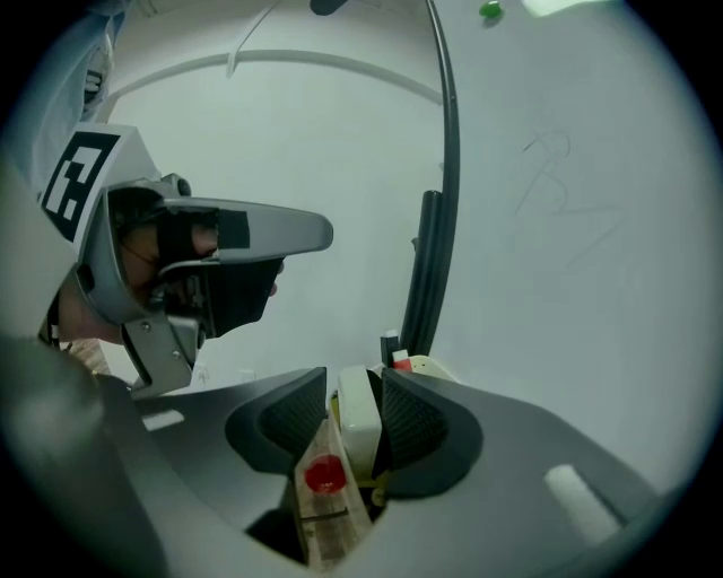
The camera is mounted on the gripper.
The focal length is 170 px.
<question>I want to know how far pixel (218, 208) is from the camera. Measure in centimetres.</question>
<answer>It's roughly 6.2 centimetres from the lens.</answer>
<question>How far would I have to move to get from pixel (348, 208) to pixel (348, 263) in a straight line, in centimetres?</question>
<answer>roughly 23.9 centimetres</answer>
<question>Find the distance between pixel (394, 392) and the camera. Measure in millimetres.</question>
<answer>I'd estimate 91 millimetres.</answer>
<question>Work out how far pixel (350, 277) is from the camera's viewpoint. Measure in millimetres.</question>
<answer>I'd say 755 millimetres.</answer>
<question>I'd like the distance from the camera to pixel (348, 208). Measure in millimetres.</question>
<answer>It's roughly 686 millimetres from the lens.</answer>
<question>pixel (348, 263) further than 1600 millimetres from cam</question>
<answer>no</answer>
